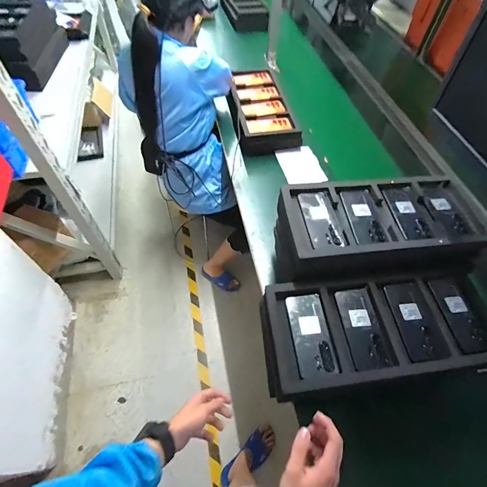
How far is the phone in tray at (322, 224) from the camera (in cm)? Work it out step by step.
Edges: (313, 192), (331, 246)
Physical span ≈ 13.5 cm
Span in pixels = √((331 - 313)² + (246 - 192)²) = 57 px
Focal length ≈ 300 px
Depth = focal length · physical span / span in pixels = 300 · 13.5 / 57 = 71.1 cm
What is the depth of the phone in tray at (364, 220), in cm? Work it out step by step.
Edges: (353, 189), (374, 243)
Physical span ≈ 14.2 cm
Span in pixels = √((374 - 353)² + (243 - 189)²) = 58 px
Depth = focal length · physical span / span in pixels = 300 · 14.2 / 58 = 73.4 cm
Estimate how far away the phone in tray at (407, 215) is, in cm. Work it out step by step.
Edges: (397, 185), (423, 239)
Physical span ≈ 15.0 cm
Span in pixels = √((423 - 397)² + (239 - 185)²) = 60 px
Depth = focal length · physical span / span in pixels = 300 · 15.0 / 60 = 75.0 cm
